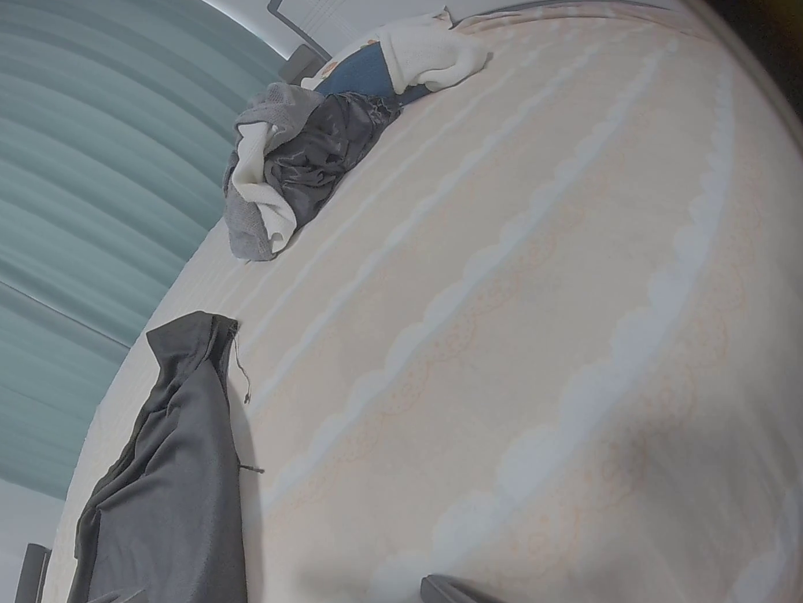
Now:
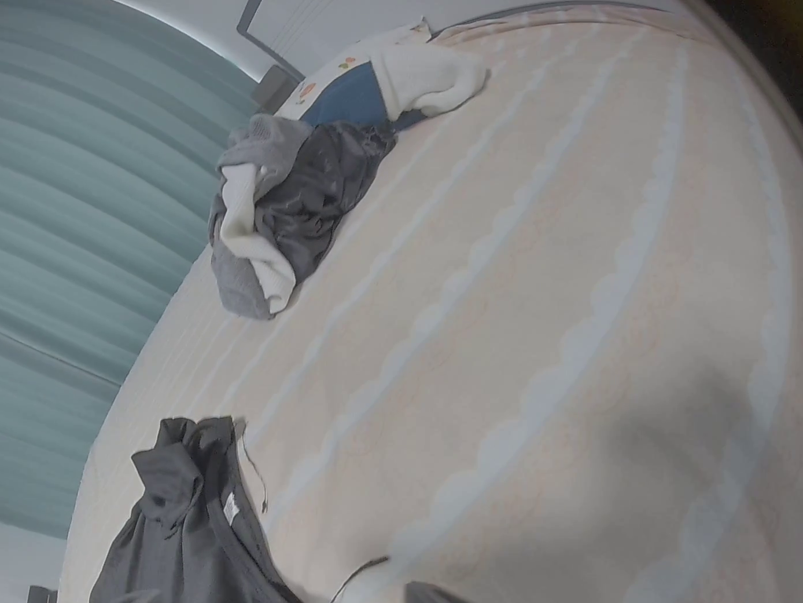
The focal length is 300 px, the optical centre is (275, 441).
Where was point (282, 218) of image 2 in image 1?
[288, 168]
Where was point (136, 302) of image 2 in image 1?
[151, 266]
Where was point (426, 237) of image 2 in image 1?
[407, 180]
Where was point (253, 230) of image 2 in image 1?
[262, 180]
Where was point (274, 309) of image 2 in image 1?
[276, 248]
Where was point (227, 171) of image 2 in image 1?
[243, 129]
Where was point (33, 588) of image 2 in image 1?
[31, 546]
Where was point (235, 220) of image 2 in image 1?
[245, 168]
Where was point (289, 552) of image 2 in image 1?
[265, 428]
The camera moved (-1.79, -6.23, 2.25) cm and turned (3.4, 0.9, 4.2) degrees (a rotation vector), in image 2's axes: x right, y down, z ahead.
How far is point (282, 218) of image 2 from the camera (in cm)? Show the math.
In image 1: (288, 168)
Lens distortion: too large to triangulate
Depth ≈ 24.4 cm
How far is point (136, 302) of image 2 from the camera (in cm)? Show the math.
In image 1: (151, 266)
Lens distortion: too large to triangulate
Depth ≈ 136.3 cm
